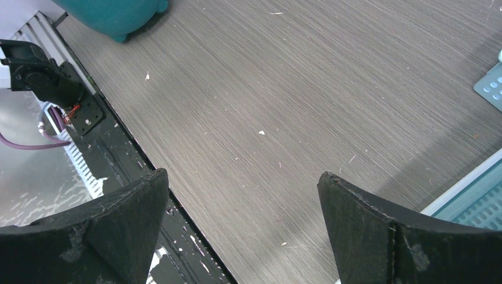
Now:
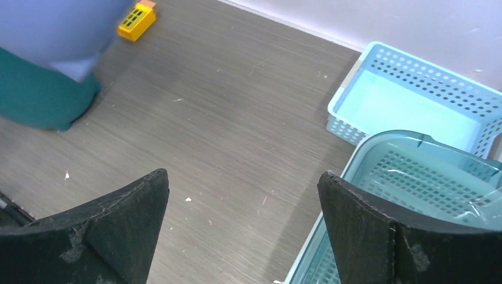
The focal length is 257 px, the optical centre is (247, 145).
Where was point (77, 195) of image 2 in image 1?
[153, 98]
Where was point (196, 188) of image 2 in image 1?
[273, 122]
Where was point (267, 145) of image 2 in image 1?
[376, 91]
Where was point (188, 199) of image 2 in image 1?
[262, 132]
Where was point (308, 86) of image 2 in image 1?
[465, 20]
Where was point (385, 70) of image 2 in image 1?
out of view
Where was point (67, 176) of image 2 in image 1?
[148, 77]
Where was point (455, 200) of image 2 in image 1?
out of view
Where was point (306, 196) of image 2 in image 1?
[411, 170]
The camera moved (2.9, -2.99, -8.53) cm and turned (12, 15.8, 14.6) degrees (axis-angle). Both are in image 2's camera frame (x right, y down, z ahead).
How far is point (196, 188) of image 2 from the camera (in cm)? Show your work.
Match in image 1: (273, 122)
Lens distortion: small
With the camera's turn undone = (273, 122) rotated by (-12, -15.8, -14.6) degrees = (202, 179)
Disparity in y = 179 - 188 = -9 px, too small to triangulate
Depth ≈ 52.5 cm
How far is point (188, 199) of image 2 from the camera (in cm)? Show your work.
Match in image 1: (262, 132)
Lens distortion: small
With the camera's turn undone = (262, 132) rotated by (-12, -15.8, -14.6) degrees = (194, 192)
Disparity in y = 192 - 199 = -7 px, too small to triangulate
Depth ≈ 51.7 cm
